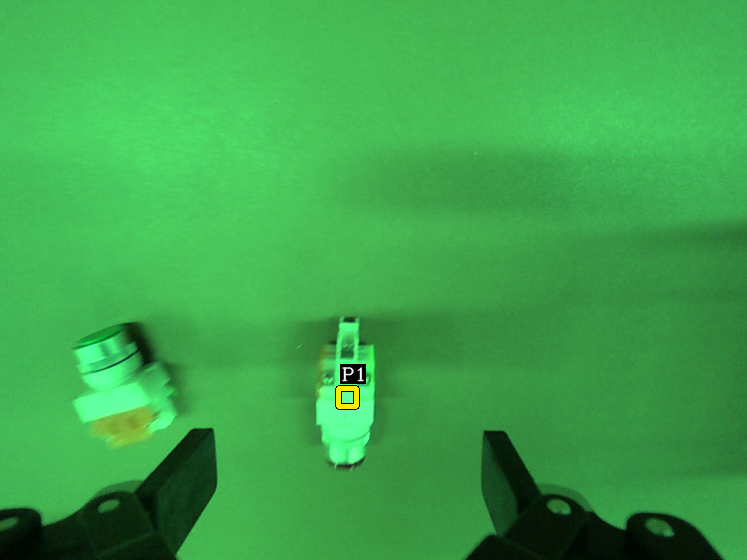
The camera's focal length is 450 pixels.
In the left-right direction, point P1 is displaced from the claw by 0.6 cm to the left.
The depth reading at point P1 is 23.8 cm.
